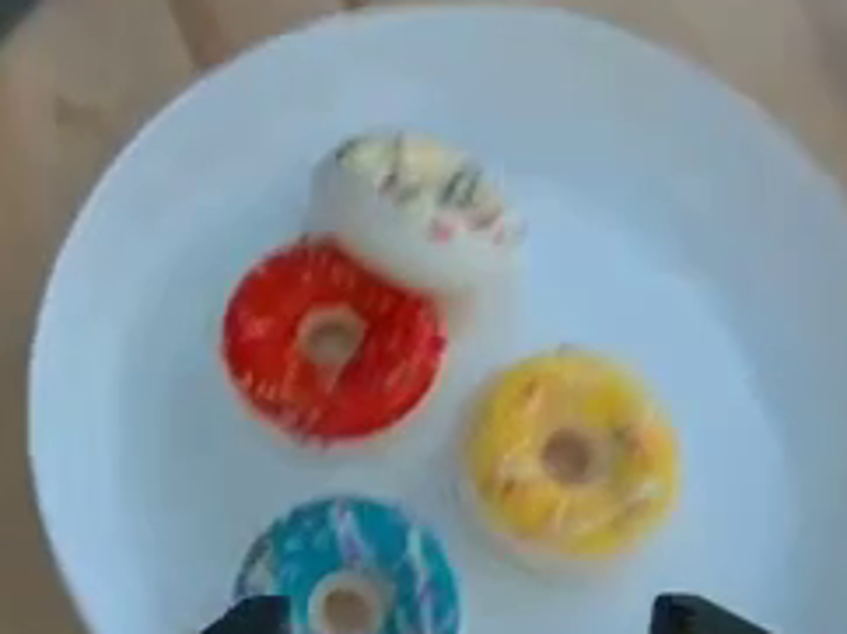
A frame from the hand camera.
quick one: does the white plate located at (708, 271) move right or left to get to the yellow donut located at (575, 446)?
left
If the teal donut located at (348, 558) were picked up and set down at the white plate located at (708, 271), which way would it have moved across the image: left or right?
right
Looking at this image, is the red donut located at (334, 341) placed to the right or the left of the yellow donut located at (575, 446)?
left
